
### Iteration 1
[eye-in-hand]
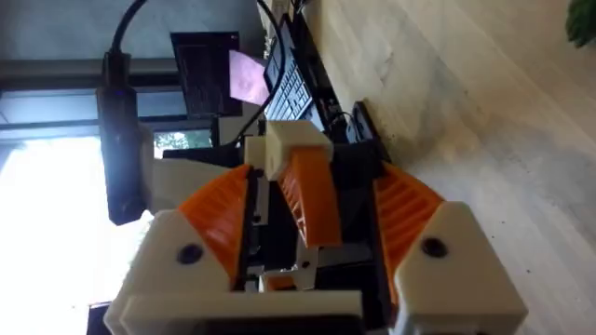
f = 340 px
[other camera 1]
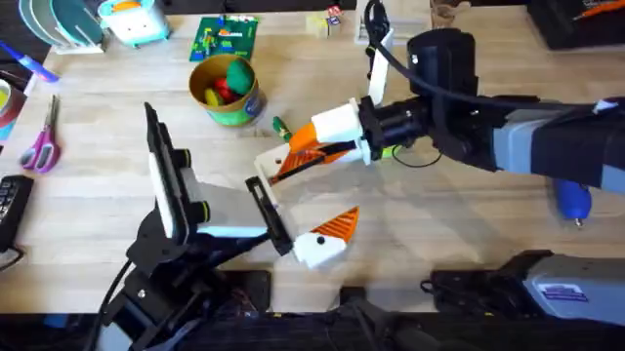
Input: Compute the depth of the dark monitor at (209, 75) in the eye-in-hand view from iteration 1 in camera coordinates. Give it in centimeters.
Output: 236.4cm
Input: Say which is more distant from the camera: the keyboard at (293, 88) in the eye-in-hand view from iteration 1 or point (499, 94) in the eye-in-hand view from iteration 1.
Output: the keyboard at (293, 88) in the eye-in-hand view from iteration 1

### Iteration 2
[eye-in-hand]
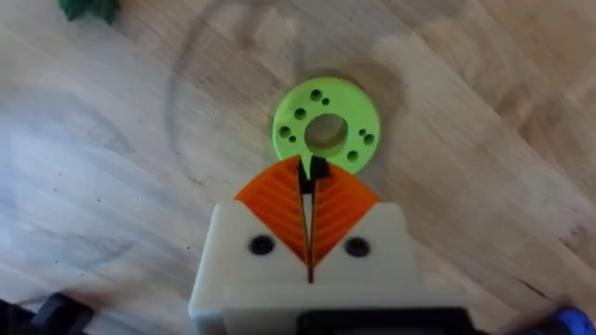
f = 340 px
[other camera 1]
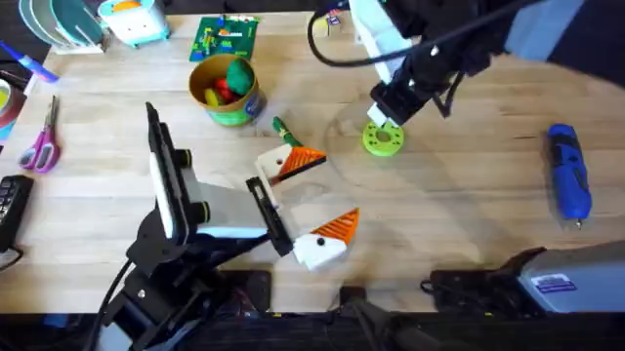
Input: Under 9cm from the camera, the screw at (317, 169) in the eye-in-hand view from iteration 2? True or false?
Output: false
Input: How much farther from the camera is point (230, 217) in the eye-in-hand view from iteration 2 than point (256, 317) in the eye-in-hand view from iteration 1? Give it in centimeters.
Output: 5.8cm
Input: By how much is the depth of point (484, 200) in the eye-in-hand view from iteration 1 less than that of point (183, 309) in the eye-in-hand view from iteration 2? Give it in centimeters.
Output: 6.1cm
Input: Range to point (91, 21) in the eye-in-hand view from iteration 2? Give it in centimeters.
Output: 25.3cm
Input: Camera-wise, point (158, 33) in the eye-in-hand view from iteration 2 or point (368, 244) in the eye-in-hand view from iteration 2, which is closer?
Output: point (368, 244) in the eye-in-hand view from iteration 2
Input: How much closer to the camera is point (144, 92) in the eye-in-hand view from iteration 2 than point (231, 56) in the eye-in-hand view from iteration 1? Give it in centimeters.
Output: 206.6cm
